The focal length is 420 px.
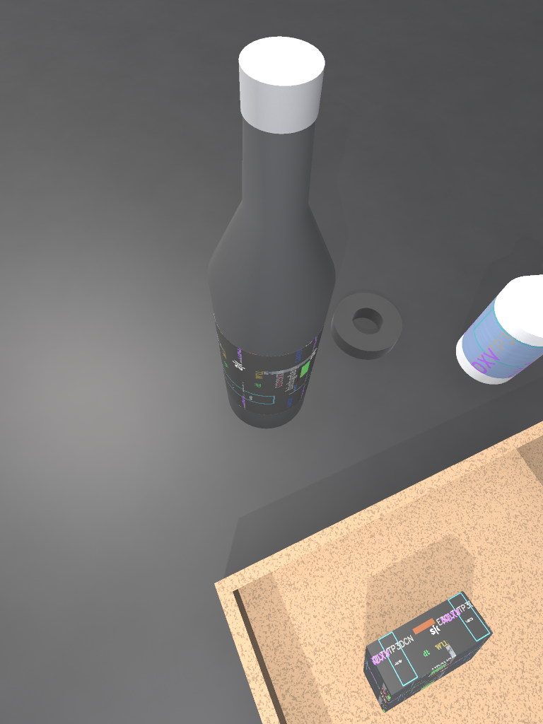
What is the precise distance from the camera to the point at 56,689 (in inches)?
12.01

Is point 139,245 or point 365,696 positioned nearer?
point 365,696

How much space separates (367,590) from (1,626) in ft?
0.939

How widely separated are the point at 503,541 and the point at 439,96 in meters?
0.632

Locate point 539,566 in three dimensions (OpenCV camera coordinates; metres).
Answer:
(0.223, 0.171, 0.348)

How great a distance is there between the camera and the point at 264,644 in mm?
319

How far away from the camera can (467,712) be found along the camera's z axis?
30.4cm

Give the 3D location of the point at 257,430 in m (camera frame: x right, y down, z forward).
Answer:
(-0.014, 0.065, 0.396)

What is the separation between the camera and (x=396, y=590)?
1.107 ft

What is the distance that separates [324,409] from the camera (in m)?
0.408

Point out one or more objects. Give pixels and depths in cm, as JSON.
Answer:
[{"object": "bottle", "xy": [273, 240], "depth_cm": 19.9}]

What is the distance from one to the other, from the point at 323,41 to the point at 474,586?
809 millimetres

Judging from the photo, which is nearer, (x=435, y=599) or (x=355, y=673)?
(x=355, y=673)

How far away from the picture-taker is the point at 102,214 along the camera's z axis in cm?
51.3

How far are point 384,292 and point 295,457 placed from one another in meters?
0.216

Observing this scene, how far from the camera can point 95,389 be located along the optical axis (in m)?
0.410

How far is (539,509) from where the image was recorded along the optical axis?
369mm

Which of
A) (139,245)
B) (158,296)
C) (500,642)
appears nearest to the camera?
(500,642)
